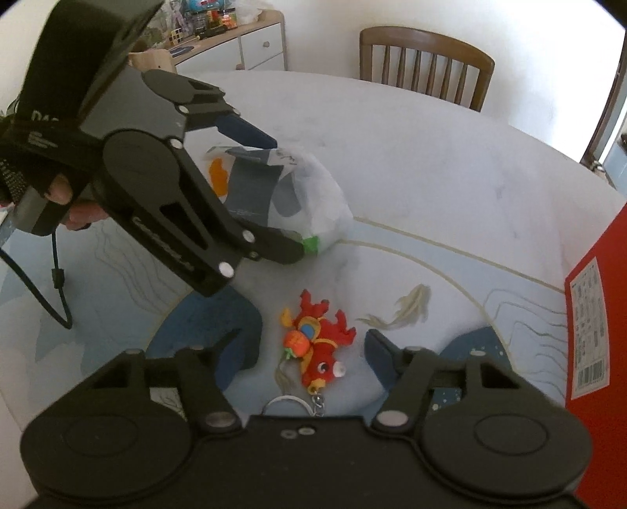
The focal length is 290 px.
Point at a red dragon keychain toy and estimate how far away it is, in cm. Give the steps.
Location: (314, 338)
Edges: (283, 339), (346, 369)
Size in pixels = sqrt((346 - 283)**2 + (369 - 339)**2) = 70 px
Actual size ~ 3.8 cm
Distance = focal length * actual size / size in pixels = 290 * 3.8 / 70 = 15.7 cm
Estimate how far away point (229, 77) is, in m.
0.43
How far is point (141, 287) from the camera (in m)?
0.19
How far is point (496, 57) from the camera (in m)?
0.64
